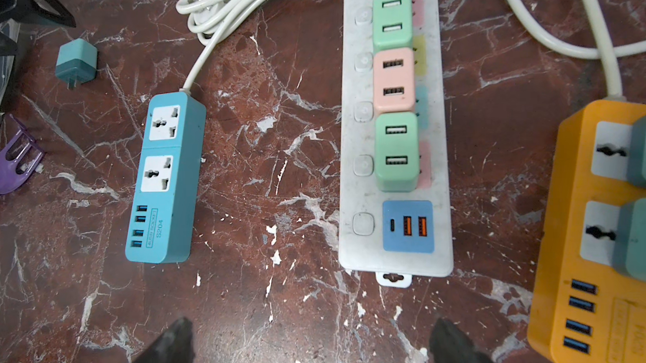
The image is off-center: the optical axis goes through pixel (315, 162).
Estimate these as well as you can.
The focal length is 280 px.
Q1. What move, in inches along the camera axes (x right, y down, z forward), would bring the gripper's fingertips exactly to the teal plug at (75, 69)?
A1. (-11.7, -6.7, 10.6)

